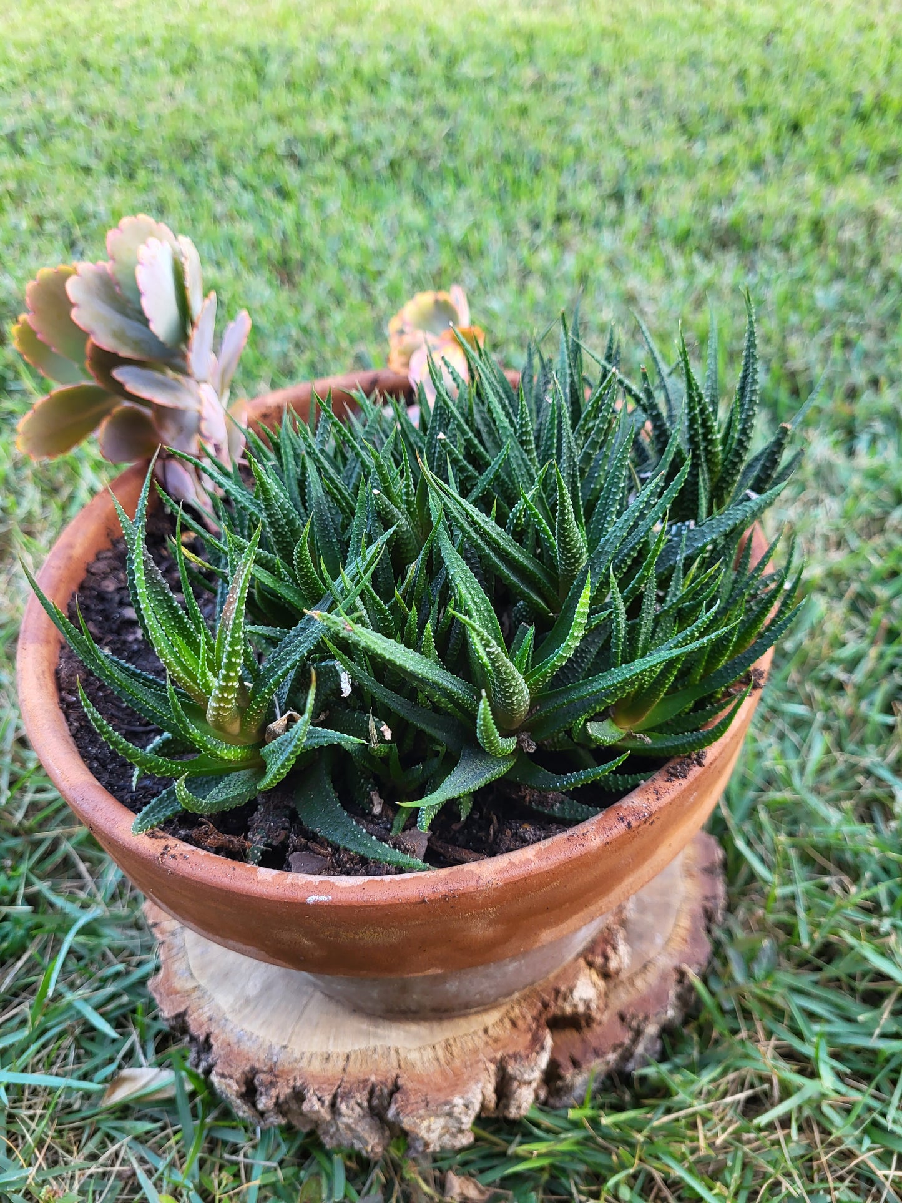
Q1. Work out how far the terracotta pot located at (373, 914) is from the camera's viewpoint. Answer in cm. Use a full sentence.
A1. From the viewpoint of this photo, the terracotta pot located at (373, 914) is 37.8 centimeters away.

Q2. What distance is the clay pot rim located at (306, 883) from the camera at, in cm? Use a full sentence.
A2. Along the camera's viewing axis, the clay pot rim located at (306, 883) is 38.0 centimeters out.

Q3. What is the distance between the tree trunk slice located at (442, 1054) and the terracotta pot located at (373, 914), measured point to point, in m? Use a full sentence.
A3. Measured in 3D, the distance from the tree trunk slice located at (442, 1054) to the terracotta pot located at (373, 914) is 0.149 meters.

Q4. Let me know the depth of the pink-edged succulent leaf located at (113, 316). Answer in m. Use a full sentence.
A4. From the viewpoint of this photo, the pink-edged succulent leaf located at (113, 316) is 0.504 meters away.

